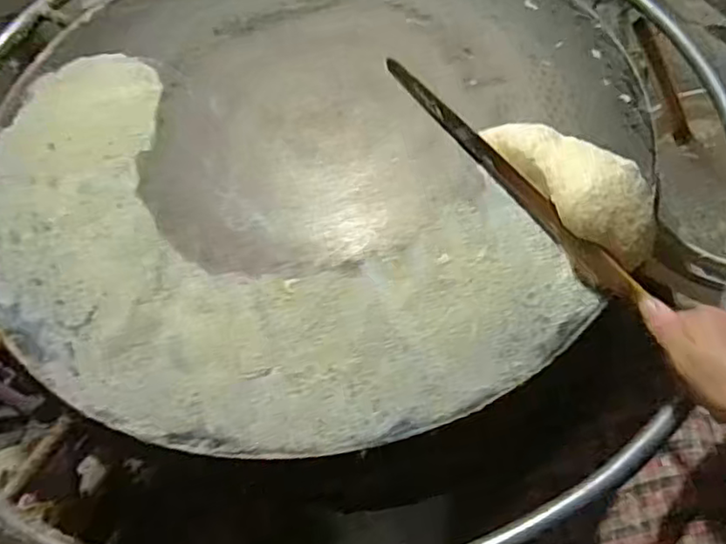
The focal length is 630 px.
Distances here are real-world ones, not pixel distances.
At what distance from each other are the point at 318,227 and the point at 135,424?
0.206m

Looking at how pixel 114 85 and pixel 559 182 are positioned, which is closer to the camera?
pixel 559 182

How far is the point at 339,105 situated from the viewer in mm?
629

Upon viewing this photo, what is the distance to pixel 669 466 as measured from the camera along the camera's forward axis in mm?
529

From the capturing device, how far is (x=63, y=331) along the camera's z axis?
1.812ft

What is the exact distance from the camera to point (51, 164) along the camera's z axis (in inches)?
25.11

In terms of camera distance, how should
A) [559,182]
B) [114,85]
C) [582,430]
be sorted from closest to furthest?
1. [559,182]
2. [582,430]
3. [114,85]

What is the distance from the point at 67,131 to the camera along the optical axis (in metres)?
0.657

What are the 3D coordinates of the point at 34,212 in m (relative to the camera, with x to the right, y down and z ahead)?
(-0.292, -0.056, 0.616)

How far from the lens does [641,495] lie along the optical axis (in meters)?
0.535

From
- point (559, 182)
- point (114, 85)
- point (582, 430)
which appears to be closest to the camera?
point (559, 182)

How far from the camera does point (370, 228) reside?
55.7cm

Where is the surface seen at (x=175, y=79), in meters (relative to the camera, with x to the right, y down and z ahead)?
(-0.191, -0.201, 0.681)

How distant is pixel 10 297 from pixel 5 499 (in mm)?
159

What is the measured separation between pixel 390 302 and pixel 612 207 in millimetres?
191

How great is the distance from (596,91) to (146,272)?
0.454 meters

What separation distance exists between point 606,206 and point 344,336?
0.228 metres

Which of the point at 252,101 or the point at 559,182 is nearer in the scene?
the point at 559,182

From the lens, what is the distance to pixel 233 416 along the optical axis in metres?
0.498

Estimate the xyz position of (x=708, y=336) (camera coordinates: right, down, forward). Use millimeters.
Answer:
(231, 44, 401)

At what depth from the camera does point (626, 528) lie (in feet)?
1.767

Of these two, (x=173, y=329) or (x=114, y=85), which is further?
(x=114, y=85)

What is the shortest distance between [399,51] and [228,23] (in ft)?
0.653
